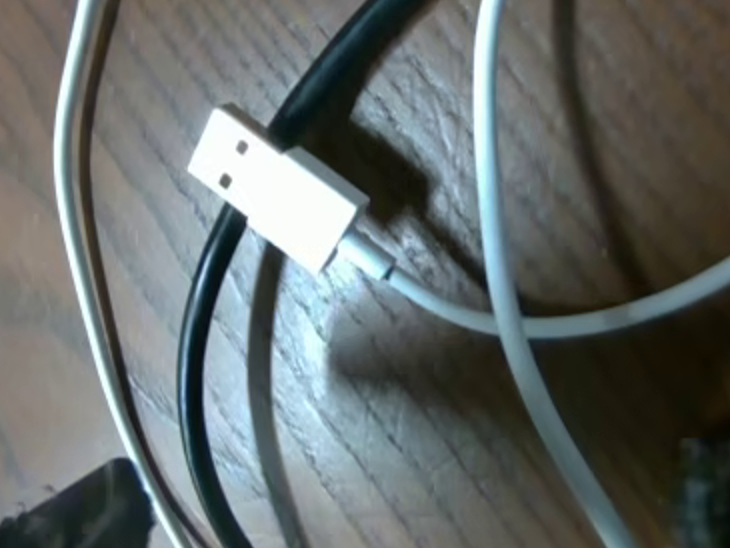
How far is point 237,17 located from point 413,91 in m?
0.03

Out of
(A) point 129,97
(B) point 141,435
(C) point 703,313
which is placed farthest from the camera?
(B) point 141,435

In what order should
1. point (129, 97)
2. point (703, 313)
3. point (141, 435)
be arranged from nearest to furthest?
point (703, 313) → point (129, 97) → point (141, 435)

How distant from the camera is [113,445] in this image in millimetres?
147

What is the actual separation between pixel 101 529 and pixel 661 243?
0.09 meters

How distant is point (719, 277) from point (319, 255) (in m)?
0.06

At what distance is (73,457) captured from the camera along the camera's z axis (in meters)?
0.15

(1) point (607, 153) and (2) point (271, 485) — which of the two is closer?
(1) point (607, 153)

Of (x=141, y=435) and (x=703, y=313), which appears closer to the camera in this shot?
(x=703, y=313)

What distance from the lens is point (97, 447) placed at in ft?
0.49

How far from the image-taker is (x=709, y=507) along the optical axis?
0.281 feet

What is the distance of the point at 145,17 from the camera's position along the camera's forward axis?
11.6cm

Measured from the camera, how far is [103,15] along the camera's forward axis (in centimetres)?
12.0

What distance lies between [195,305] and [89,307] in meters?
0.03

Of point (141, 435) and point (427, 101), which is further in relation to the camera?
point (141, 435)

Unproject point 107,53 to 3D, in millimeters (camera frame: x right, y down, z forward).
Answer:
(-47, -40, 121)

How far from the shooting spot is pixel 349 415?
0.12m

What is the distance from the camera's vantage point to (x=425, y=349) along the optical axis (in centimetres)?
10.7

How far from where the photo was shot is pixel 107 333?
0.454 ft

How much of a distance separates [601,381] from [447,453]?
30 mm

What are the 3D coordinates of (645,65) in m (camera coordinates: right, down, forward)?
(0.037, -0.027, 0.084)

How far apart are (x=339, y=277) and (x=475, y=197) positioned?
2.8 centimetres

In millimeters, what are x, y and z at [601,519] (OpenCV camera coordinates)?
(36, 38, 98)
